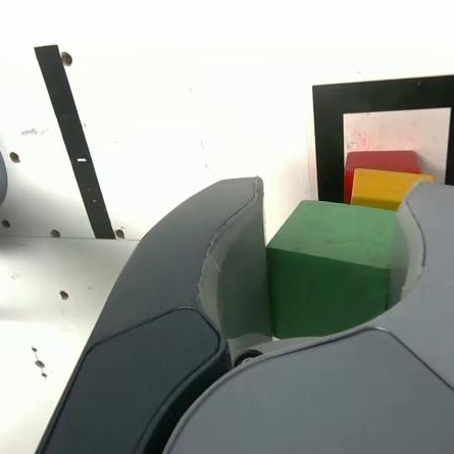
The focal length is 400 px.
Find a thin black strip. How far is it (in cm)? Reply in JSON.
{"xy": [49, 59], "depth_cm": 27.5}
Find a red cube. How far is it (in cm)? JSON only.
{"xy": [403, 161], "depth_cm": 23.2}
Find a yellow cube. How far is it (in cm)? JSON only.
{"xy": [379, 189], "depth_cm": 18.9}
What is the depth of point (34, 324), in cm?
40.4
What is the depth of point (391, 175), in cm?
20.1
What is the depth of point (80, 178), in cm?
31.2
